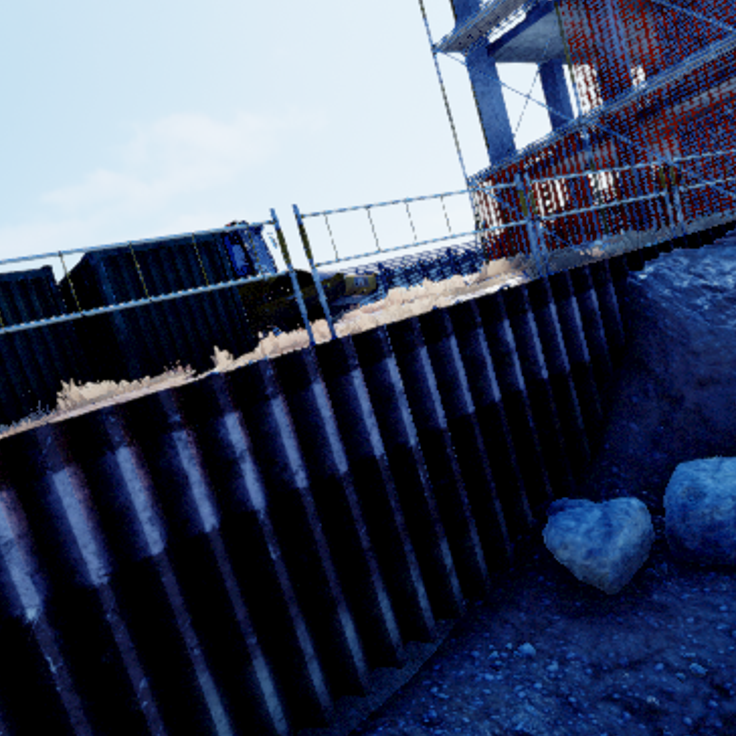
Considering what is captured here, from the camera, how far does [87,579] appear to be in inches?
177

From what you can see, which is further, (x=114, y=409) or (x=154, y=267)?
(x=154, y=267)

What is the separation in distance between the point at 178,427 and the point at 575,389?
5892mm

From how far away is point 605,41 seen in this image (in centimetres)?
2037

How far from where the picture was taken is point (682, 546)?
22.7 feet

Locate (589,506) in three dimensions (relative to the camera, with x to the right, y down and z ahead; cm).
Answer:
(235, 152, 701)

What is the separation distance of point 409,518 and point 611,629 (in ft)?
7.36

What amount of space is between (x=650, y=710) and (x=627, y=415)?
4.41 metres

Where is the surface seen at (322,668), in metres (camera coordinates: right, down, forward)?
(-0.43, 2.84, 5.72)

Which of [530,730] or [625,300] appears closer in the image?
[530,730]

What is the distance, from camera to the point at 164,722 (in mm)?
4644

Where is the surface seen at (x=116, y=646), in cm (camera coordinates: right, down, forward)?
(-192, 212, 452)

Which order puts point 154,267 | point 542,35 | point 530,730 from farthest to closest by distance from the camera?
point 542,35 → point 154,267 → point 530,730

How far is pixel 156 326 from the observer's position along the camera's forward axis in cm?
1092

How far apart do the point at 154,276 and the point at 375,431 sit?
20.5 feet

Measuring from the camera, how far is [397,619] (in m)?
6.48

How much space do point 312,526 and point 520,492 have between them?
3.10 m

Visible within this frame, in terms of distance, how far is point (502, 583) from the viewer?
7.30m

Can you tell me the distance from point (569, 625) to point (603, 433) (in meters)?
3.24

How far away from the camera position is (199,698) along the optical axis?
192 inches

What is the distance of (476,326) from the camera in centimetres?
781

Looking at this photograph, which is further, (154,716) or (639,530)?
(639,530)

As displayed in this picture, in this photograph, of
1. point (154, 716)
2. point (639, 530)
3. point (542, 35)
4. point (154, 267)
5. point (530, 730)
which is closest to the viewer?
point (154, 716)
